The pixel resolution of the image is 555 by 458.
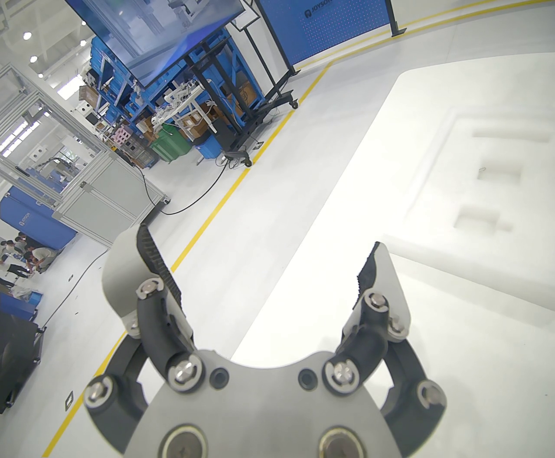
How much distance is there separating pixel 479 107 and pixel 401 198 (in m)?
0.215

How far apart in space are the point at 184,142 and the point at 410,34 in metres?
3.715

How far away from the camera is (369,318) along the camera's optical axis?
0.078 m

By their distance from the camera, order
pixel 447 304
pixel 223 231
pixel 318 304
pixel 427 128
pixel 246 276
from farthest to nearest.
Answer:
pixel 223 231 → pixel 246 276 → pixel 427 128 → pixel 318 304 → pixel 447 304

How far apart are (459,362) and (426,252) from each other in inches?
5.00

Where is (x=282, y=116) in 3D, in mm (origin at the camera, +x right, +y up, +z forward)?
(214, 1426, 2509)

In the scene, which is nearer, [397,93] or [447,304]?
[447,304]

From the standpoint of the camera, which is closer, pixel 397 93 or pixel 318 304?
pixel 318 304

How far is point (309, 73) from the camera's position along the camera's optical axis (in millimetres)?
2924

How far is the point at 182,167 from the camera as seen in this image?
3587 millimetres

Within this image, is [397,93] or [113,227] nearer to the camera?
[397,93]

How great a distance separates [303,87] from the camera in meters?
2.728

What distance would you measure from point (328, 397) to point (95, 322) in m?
2.732

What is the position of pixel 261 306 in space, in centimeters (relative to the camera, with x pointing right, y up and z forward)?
(-2.2, -39.8, 111.8)

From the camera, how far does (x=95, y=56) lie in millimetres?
3390

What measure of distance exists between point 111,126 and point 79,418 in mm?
5742

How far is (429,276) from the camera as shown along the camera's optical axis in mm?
261

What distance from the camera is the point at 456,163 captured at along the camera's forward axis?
30.1 cm

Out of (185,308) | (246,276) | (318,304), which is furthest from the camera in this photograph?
(185,308)

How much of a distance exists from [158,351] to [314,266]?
1.038 ft

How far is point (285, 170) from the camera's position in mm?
1782

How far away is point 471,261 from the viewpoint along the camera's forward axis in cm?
22.4

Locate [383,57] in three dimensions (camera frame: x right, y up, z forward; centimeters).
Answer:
(123.3, 182.3, 203.9)
